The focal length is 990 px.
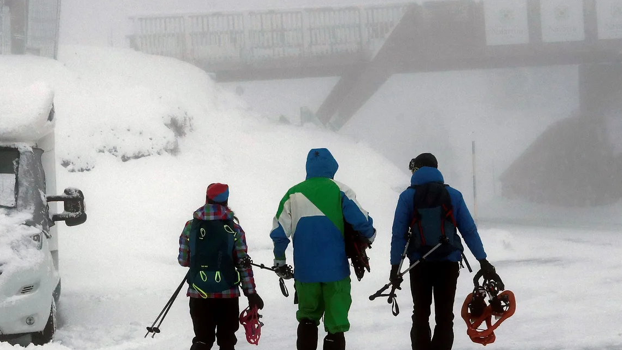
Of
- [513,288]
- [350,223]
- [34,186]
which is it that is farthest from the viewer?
[513,288]

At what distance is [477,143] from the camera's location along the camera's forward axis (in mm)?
55976

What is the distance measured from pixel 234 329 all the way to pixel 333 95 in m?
32.4

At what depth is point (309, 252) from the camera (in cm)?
705

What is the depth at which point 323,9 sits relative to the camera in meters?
37.7

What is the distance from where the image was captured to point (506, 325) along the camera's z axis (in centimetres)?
983

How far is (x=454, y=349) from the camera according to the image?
347 inches

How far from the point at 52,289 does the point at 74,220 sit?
91 cm

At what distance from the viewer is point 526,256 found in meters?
17.6

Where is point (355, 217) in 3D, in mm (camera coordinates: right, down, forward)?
(318, 302, 7108)

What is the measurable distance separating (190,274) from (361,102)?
107 feet

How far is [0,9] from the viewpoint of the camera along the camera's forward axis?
30299 millimetres

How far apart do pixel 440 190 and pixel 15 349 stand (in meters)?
4.33

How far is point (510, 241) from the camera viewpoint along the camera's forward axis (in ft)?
64.2

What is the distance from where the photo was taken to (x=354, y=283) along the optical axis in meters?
15.1

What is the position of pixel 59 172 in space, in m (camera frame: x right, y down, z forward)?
(-5.72, -0.05, 22.35)

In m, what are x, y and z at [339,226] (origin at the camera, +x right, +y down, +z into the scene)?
(0.21, 0.37, 7.16)

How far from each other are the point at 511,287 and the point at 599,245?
6.95 meters

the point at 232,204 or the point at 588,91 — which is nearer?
the point at 232,204

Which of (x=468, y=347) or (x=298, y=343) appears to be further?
(x=468, y=347)

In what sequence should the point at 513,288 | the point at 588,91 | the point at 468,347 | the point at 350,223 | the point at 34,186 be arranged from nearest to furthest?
the point at 350,223
the point at 468,347
the point at 34,186
the point at 513,288
the point at 588,91

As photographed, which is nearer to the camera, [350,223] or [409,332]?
[350,223]

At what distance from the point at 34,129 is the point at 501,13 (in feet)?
100
